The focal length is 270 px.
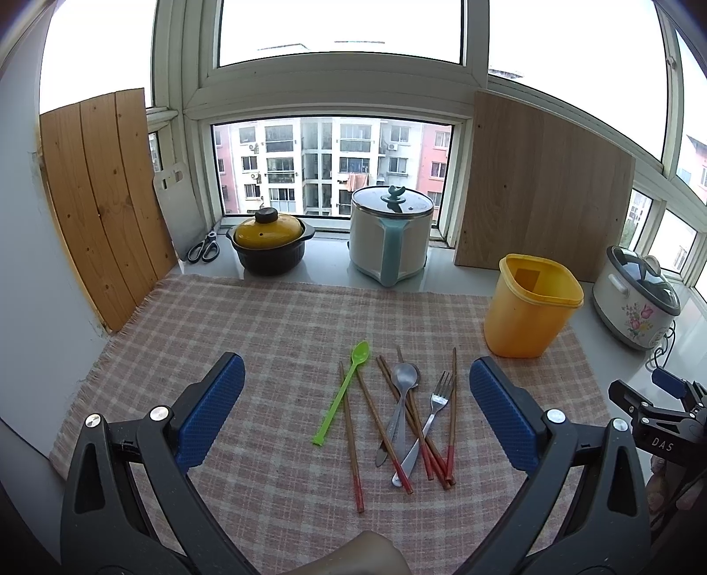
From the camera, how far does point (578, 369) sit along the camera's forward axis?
352mm

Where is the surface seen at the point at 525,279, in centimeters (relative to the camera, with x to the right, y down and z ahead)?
(29.6, 0.0, 40.7)

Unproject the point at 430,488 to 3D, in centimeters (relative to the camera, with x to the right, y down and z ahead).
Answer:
(8.6, 23.9, 23.7)

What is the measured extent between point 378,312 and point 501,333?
21.2 centimetres

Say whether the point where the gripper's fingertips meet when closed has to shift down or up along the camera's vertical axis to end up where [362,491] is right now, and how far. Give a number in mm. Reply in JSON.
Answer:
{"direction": "down", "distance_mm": 202}

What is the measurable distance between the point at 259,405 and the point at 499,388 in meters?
0.324

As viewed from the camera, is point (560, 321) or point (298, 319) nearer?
point (560, 321)

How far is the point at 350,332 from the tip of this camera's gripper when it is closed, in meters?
0.310

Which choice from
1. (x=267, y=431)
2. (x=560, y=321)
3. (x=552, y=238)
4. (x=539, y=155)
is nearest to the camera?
(x=267, y=431)

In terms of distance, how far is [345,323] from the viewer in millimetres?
454

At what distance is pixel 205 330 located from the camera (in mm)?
418

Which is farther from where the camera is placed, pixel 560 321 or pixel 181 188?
pixel 181 188

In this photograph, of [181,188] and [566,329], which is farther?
[181,188]

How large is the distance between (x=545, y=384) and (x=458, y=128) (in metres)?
0.559

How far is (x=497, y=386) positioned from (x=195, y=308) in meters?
0.518

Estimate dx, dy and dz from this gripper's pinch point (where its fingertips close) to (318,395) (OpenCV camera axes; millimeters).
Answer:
(-49, 121, 212)

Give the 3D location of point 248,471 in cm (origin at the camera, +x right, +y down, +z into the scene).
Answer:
(-12.5, 22.5, 24.4)

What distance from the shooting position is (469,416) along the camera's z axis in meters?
0.313

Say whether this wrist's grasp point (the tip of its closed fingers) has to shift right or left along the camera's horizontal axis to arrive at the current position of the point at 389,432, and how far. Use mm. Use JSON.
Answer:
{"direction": "right", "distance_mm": 43}

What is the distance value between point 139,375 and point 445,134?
0.804 metres

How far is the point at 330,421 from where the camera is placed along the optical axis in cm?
30.6

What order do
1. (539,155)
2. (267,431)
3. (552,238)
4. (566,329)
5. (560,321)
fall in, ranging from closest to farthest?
1. (267,431)
2. (560,321)
3. (566,329)
4. (539,155)
5. (552,238)

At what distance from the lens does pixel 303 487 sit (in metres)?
0.238

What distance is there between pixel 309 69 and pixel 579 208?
28.31 inches

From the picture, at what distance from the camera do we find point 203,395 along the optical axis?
0.077m

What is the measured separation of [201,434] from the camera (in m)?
0.069

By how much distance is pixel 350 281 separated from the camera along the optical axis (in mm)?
547
